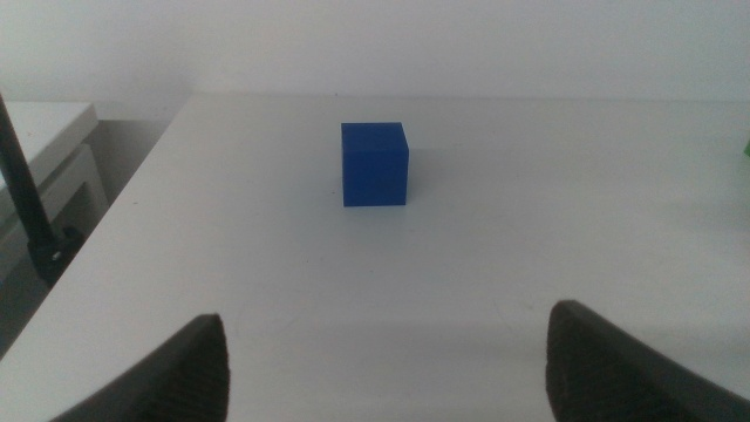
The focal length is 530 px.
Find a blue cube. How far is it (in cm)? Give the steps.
Pixel: (373, 141)
Opposite edges: (375, 123), (375, 205)
Size in the image = 205 - 123 = 82 px
True size ≈ 6.8 cm
Depth = focal length * true size / size in the image = 530 * 6.8 / 82 = 44.0 cm
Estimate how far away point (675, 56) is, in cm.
60.3
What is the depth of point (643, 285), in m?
0.358
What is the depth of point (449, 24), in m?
0.580
